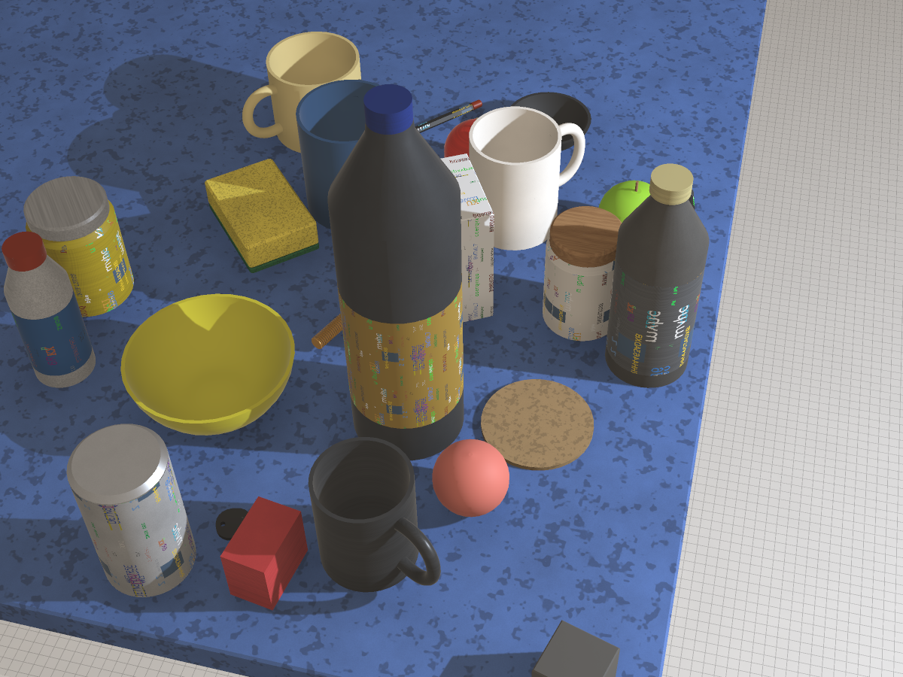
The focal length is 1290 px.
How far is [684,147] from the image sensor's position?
123.9 cm

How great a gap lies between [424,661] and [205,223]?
48.9 cm

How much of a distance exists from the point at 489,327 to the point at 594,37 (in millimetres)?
434

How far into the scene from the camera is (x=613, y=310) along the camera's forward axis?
100.6 centimetres

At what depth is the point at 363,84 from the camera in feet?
3.767

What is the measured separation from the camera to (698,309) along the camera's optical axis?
1.095m

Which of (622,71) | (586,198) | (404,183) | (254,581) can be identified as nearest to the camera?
(404,183)

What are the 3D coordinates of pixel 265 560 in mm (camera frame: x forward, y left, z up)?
(876, 127, -151)

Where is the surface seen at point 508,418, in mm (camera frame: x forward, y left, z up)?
(1014, -45, -63)

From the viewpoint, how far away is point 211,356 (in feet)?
3.471

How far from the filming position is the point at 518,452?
0.991 metres

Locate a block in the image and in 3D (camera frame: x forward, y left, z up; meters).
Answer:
(265, 553), at (0.880, 0.127, -0.147)

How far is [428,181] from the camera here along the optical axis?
81.8 centimetres

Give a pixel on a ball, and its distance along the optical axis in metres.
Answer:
(470, 478), 0.917 metres

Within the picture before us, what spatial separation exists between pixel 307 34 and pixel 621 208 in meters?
0.363

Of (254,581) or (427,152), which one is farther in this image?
(254,581)

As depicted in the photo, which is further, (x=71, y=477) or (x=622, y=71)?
(x=622, y=71)

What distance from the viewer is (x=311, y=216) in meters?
1.135

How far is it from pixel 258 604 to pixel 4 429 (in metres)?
0.270
